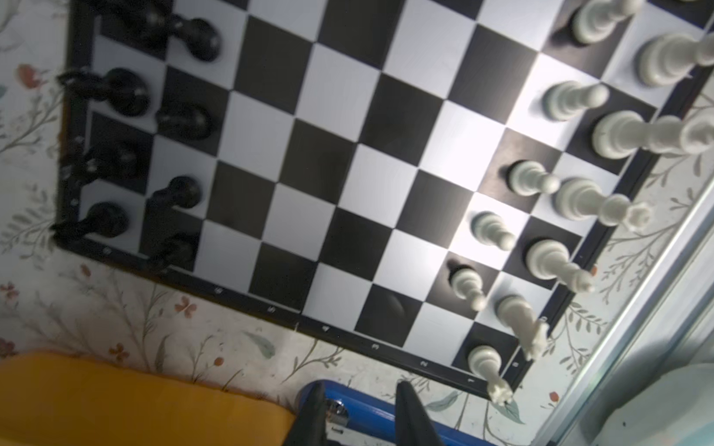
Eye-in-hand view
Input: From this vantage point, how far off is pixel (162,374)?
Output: 20.3 cm
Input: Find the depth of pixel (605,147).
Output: 13.6 cm
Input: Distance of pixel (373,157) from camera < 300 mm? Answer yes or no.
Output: yes
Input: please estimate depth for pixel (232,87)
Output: 14.2 cm
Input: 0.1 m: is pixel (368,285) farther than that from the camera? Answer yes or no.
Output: yes
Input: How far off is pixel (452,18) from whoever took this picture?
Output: 13.2 cm
